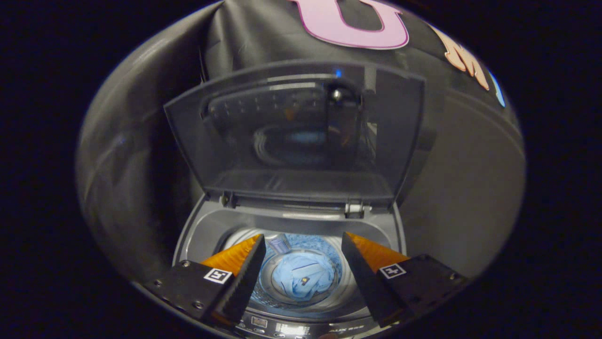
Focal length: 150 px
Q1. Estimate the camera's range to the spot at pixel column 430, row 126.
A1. 31.8 centimeters

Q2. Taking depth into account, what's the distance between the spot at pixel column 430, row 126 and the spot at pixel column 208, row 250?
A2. 65.6 centimeters

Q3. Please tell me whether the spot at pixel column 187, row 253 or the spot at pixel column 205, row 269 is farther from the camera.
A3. The spot at pixel column 187, row 253

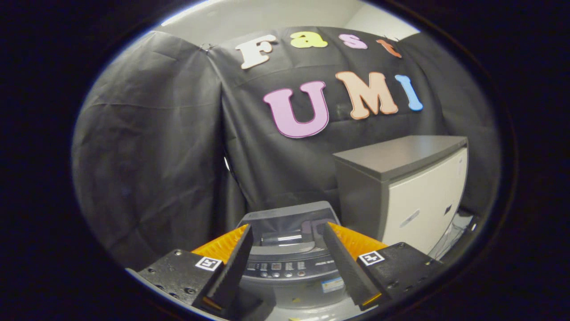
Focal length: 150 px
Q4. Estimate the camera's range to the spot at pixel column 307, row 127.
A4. 66.3 centimeters

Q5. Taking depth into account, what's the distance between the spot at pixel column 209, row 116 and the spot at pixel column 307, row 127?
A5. 46.5 centimeters

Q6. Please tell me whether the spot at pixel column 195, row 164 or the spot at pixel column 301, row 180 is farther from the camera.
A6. The spot at pixel column 301, row 180

